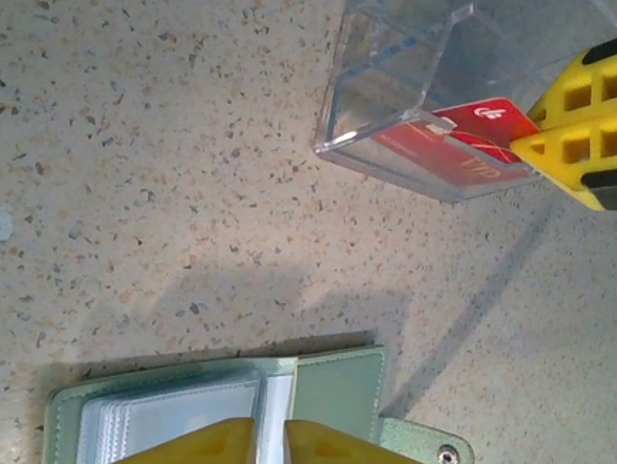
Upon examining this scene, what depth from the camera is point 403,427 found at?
0.923ft

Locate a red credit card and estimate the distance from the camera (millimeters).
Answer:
[454,140], 224 millimeters

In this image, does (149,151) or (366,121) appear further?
(366,121)

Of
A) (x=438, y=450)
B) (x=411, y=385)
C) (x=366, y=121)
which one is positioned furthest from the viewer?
(x=411, y=385)

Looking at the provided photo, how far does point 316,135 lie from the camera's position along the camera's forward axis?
0.224 meters

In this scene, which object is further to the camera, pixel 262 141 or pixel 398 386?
pixel 398 386

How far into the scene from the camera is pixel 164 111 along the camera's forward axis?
17.8 centimetres

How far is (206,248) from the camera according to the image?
0.648ft

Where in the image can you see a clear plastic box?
(432, 33)

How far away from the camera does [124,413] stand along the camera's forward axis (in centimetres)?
17.1

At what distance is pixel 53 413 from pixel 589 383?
1.440ft

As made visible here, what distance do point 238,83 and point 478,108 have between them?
8.6 centimetres

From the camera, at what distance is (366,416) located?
262 millimetres

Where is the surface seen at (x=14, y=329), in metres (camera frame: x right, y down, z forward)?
(-0.087, 0.029, 0.157)

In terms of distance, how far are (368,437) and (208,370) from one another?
10.3 cm

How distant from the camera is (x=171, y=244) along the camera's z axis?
0.616ft

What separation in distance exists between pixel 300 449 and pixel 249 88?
5.84 inches

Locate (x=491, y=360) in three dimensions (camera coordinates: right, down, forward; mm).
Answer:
(113, 80, 351)

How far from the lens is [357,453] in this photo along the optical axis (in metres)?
0.076
